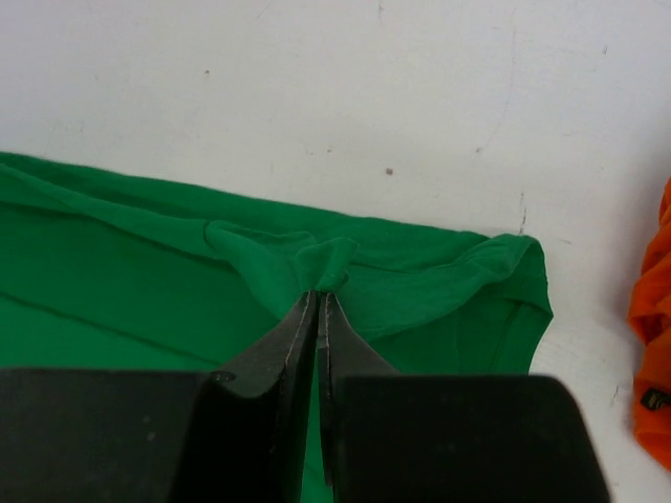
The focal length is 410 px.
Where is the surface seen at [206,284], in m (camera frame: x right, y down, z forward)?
(-0.109, 0.022, 0.344)

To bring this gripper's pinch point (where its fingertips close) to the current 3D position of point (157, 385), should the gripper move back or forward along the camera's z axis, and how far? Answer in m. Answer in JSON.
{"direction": "back", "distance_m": 0.117}

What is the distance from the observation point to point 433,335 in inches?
11.67

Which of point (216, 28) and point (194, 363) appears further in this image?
point (216, 28)

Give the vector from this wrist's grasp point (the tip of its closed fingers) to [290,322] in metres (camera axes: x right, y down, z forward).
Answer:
(-0.006, 0.001, -0.038)

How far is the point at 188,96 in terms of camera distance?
15.43 inches

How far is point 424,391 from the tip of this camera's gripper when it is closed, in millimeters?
118

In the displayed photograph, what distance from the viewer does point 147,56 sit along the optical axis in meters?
0.41

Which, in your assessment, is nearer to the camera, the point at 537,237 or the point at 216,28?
the point at 537,237

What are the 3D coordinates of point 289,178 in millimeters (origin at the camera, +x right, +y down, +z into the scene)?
(-39, -68, 353)

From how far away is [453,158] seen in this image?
0.33 m

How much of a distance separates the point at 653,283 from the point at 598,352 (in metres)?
0.06

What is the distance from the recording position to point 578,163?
0.31 meters

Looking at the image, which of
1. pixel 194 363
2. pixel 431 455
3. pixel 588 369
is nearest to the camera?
pixel 431 455

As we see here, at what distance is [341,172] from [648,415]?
273 millimetres

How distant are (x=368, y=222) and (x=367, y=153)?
6.2 centimetres

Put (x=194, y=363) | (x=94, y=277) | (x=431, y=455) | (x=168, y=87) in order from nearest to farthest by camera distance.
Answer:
(x=431, y=455)
(x=194, y=363)
(x=94, y=277)
(x=168, y=87)

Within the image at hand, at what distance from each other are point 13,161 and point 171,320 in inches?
9.68

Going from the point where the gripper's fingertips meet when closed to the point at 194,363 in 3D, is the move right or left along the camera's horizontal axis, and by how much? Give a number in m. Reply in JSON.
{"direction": "left", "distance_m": 0.109}

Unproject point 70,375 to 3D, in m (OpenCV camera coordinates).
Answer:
(-0.022, 0.010, 0.033)

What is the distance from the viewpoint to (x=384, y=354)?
29.9 cm

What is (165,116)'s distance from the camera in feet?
1.29

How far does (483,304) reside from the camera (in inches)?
11.69

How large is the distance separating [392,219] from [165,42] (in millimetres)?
300

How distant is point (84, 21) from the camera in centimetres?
43.9

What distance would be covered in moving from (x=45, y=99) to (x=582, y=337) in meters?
0.55

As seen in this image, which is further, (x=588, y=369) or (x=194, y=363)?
(x=194, y=363)
